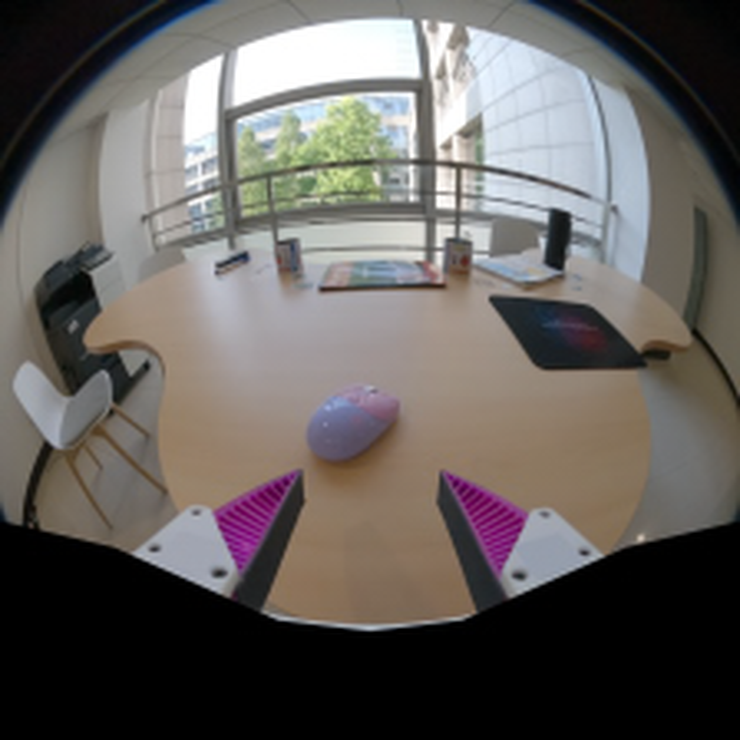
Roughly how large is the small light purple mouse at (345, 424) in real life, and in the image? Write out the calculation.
Actual span ≈ 8.1 cm
Edge pixels: (317, 453), (378, 392)
Apparent span = √((378 - 317)² + (453 - 392)²) = 86 px
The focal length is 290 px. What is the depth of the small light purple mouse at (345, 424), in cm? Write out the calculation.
Distance = focal length · actual span / apparent span = 290 · 8.1 / 86 = 27.3 cm
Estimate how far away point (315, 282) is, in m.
0.645
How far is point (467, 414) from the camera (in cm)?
29.8
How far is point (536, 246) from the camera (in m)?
1.412
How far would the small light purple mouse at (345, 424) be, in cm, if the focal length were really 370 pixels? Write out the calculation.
Distance = focal length · actual span / apparent span = 370 · 8.1 / 86 = 34.8 cm
